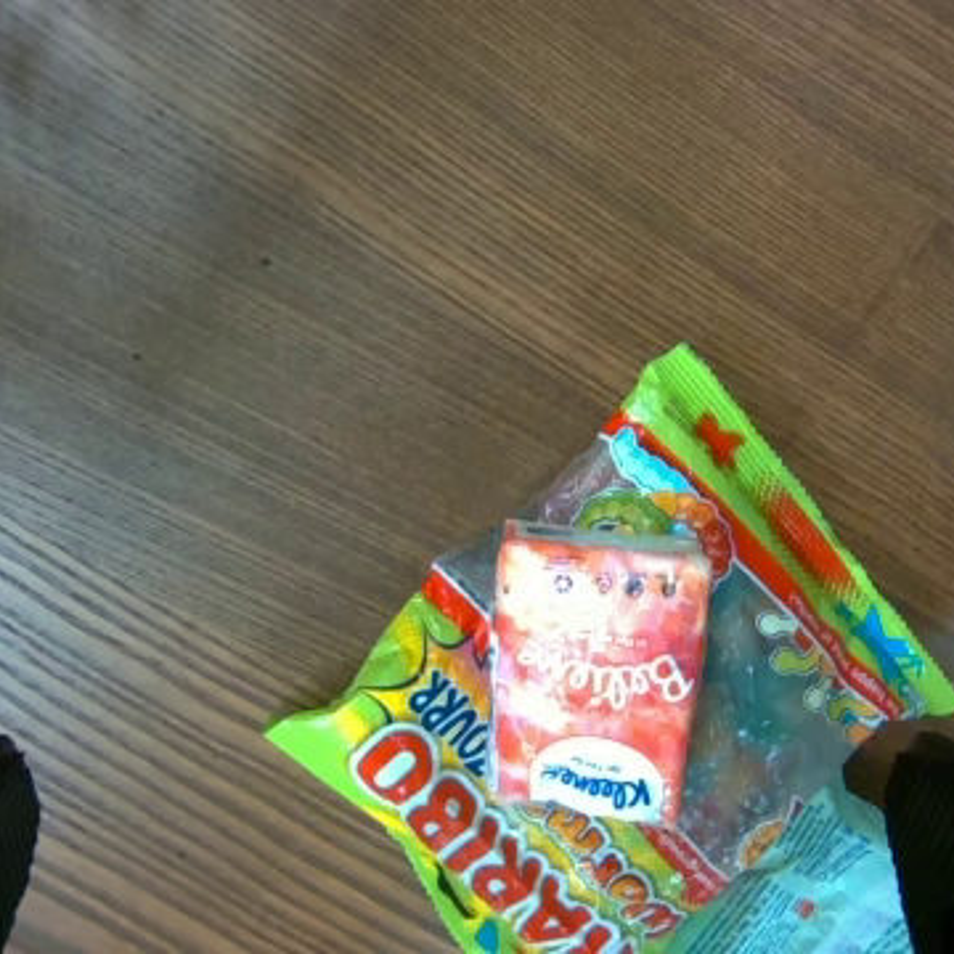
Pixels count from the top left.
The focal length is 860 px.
### Calculate the gripper-frame translation, excluding approach, that aligns the gripper with the Haribo bag seen at (549, 878). [inches]
1.0 inches to the right / 5.6 inches down.

### Along the gripper's forward direction, how far do the fingertips have left to the Haribo bag seen at (549, 878) (inches)?
4.0 inches.

